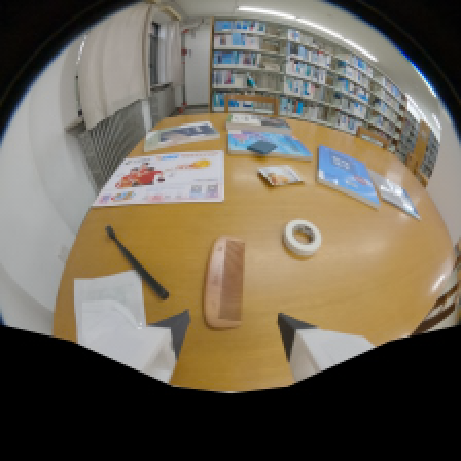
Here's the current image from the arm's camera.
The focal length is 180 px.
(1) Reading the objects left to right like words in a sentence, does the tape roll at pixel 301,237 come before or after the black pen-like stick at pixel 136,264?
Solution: after
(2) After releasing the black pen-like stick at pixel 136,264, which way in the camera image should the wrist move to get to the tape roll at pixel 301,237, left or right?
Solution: right
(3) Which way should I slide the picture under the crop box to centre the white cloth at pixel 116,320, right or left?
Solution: right
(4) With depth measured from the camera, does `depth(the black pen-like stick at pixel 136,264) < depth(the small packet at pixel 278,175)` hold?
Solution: yes
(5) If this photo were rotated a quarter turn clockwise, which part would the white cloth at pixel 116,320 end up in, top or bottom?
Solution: top
